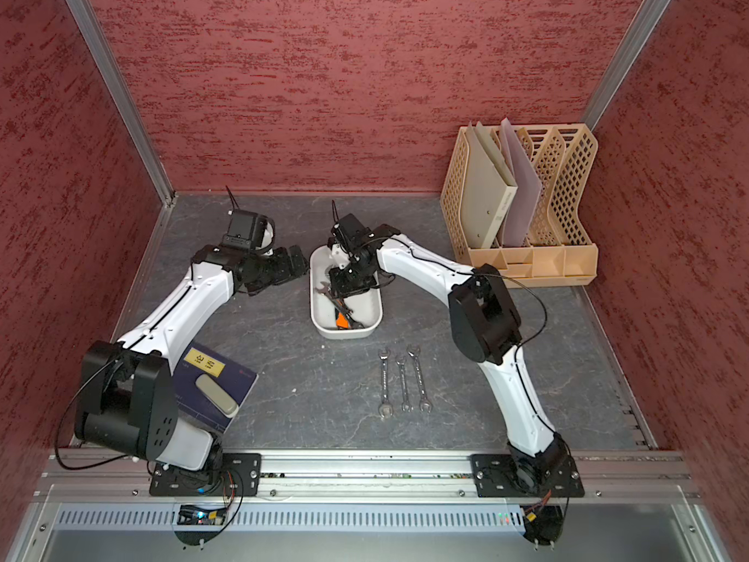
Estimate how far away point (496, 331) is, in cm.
59.6
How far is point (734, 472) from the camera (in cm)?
67.4
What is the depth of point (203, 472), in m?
0.65
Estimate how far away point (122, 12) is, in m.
0.85
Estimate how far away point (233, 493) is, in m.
0.73
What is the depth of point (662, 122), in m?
0.83
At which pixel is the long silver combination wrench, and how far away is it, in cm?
(385, 410), 83.1 cm
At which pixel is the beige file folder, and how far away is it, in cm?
(489, 195), 86.5 cm
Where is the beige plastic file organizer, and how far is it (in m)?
(557, 248), 0.997 m
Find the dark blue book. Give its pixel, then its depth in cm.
(233, 379), 86.6 cm
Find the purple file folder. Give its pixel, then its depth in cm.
(517, 225), 100.8 cm
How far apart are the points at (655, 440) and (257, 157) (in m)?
1.17
